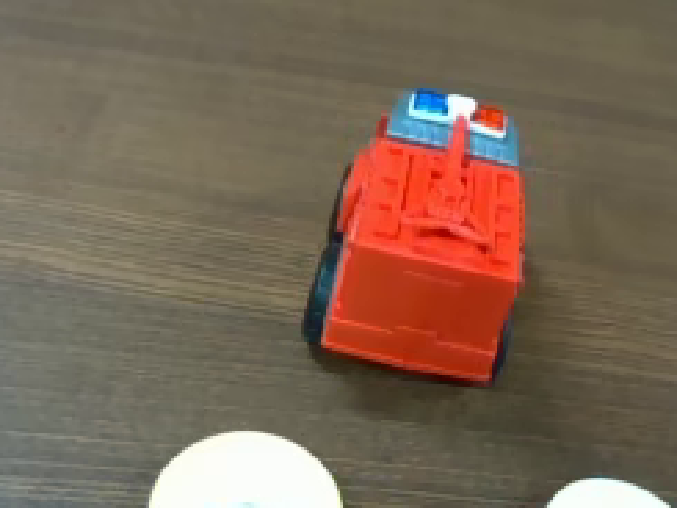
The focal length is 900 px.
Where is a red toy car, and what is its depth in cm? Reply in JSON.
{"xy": [421, 255], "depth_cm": 23.2}
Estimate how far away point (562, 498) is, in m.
0.258
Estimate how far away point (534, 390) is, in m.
0.296
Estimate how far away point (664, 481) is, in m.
0.282
